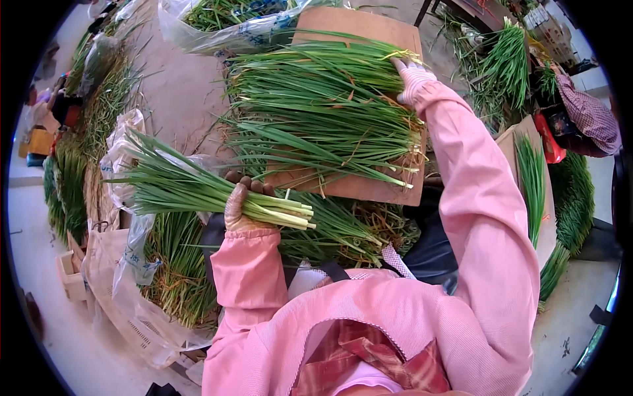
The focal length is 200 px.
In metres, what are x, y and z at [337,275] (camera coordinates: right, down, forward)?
(0.036, 0.148, 0.381)

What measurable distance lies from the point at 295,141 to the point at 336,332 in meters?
0.34

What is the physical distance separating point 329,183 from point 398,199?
0.509ft

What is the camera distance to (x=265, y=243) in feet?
0.97

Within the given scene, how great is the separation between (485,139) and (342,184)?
285mm

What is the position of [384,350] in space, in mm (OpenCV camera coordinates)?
(48, 110, 113)

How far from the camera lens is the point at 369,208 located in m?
0.56

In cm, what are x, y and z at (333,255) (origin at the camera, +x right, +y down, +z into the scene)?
(4.1, 14.9, 54.0)

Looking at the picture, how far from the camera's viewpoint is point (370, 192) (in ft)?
1.36

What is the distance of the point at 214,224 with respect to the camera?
0.34 meters

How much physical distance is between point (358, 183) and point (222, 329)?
0.39 meters

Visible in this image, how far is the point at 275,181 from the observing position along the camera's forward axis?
1.361 feet

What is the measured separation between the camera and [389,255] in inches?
18.06

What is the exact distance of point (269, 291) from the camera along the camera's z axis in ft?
0.99

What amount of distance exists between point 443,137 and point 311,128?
25.5 cm

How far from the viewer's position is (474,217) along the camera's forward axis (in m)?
0.20

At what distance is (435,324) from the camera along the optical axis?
5.69 inches
